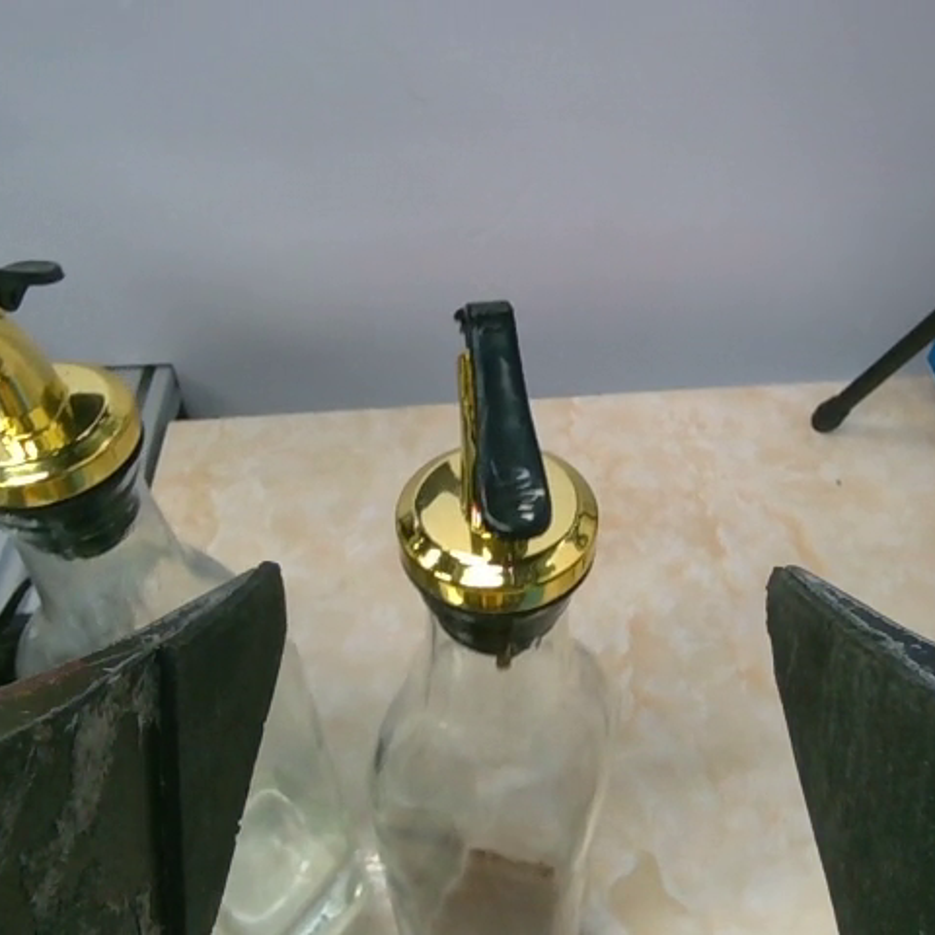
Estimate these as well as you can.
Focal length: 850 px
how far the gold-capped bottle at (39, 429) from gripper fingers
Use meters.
0.093
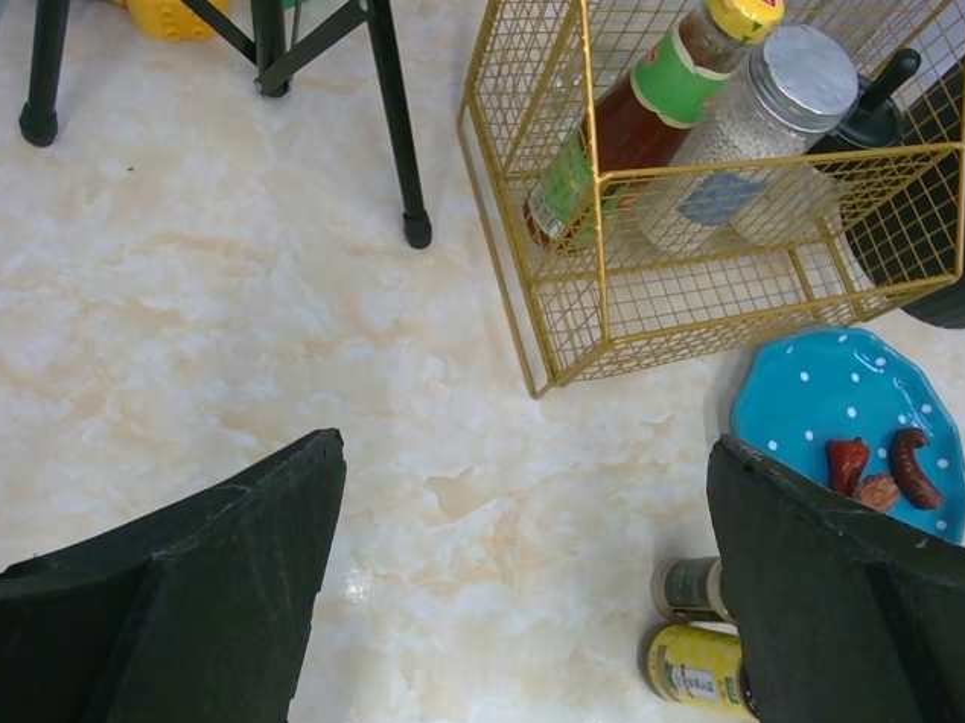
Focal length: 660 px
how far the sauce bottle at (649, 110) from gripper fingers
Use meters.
0.223
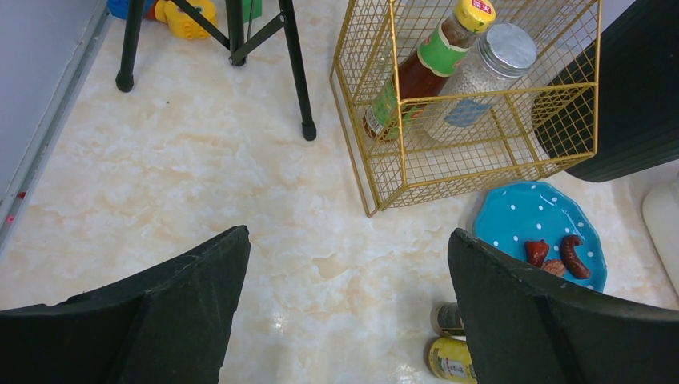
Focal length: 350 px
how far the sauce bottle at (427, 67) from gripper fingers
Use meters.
0.230
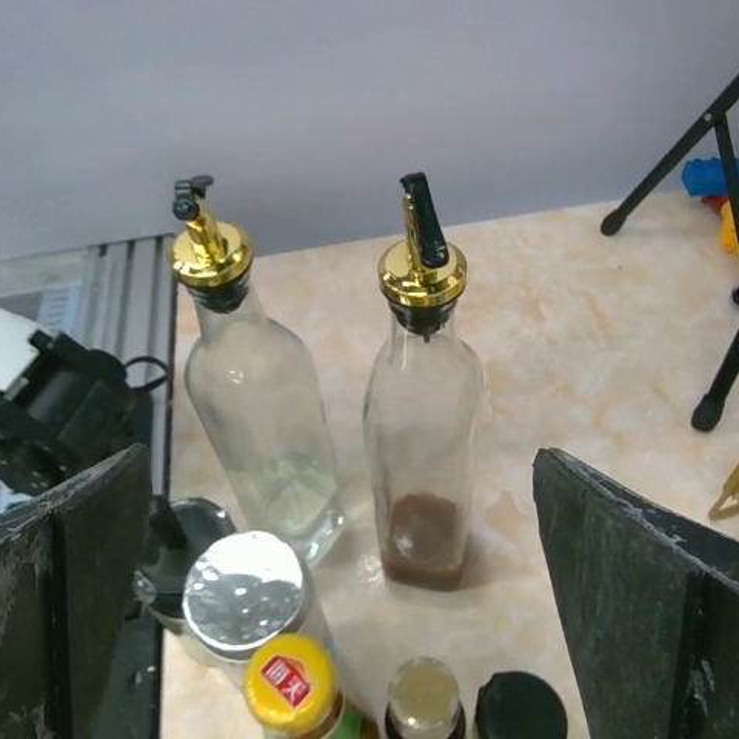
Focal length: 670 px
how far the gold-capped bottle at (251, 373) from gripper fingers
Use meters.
0.178
